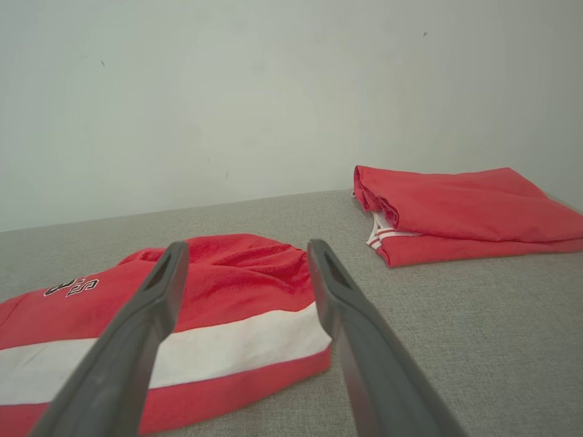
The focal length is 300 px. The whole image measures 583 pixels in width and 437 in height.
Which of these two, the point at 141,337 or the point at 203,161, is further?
the point at 203,161

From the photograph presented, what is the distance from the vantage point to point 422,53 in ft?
1.861

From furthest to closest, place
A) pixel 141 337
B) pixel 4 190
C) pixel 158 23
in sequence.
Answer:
pixel 4 190, pixel 158 23, pixel 141 337

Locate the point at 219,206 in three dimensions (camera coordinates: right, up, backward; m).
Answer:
(-0.120, 0.021, -0.480)

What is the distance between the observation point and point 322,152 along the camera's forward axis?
63.2 cm

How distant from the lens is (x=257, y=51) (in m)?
0.549

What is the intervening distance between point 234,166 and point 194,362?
19.57 inches

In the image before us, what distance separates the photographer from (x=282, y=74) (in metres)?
0.567

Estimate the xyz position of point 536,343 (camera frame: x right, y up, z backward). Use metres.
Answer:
(0.174, -0.089, -0.218)

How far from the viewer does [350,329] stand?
7.3cm

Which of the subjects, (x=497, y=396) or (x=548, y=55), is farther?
(x=548, y=55)

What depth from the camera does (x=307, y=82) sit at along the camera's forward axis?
0.575 metres

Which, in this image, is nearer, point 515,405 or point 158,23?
point 515,405

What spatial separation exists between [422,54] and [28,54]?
736mm

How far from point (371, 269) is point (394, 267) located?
21mm

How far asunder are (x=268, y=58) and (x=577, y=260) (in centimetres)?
52.2

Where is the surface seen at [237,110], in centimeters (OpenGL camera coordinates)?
(-10.8, 21.2, -58.9)

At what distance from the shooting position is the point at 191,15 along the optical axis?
519 mm

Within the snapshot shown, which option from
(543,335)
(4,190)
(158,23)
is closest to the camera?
(543,335)

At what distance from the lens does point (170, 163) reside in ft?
2.047

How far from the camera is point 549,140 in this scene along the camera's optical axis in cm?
64.4

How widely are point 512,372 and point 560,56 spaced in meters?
0.635

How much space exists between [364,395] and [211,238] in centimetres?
22.2
